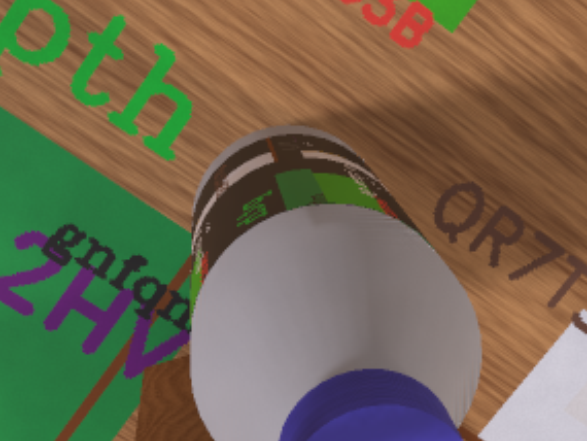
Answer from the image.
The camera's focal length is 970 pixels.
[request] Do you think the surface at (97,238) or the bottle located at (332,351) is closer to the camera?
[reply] the bottle located at (332,351)
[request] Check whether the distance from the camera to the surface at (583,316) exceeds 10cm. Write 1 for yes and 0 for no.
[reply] 1
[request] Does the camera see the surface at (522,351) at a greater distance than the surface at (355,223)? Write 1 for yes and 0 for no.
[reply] 1
